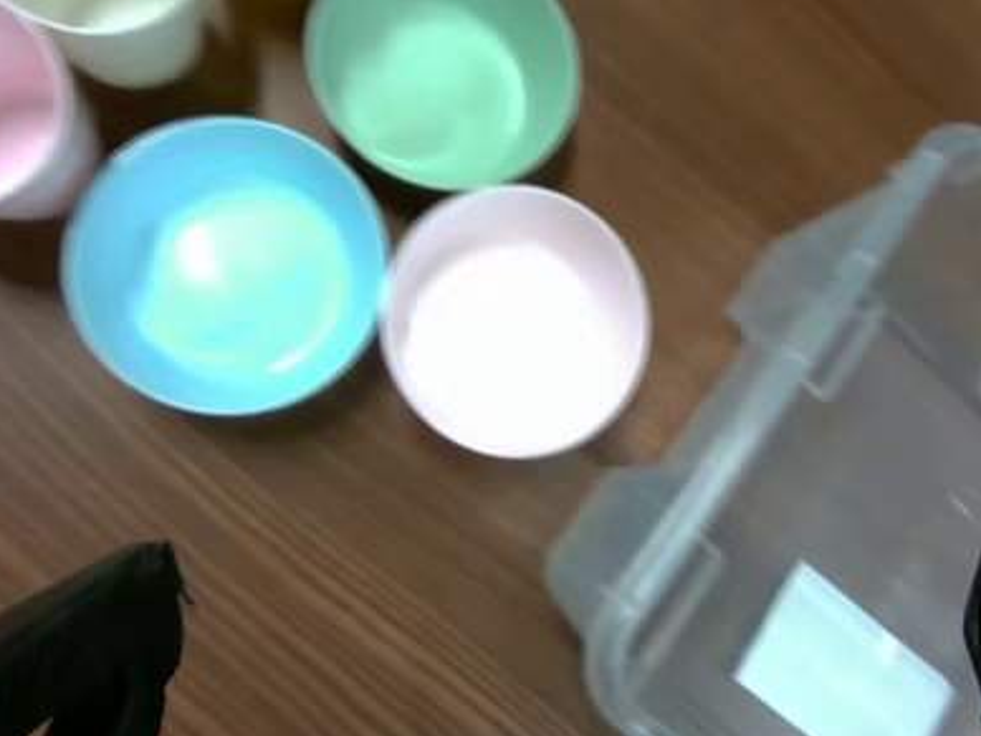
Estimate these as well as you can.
If you were moving the light blue bowl at x=228, y=239 instead, would you move it right or left, as the camera sees it, to put it dead centre? Answer: right
Which way must the camera pan, left or right, for the light blue bowl at x=228, y=239 to arrive at the middle of the frame? Answer: left
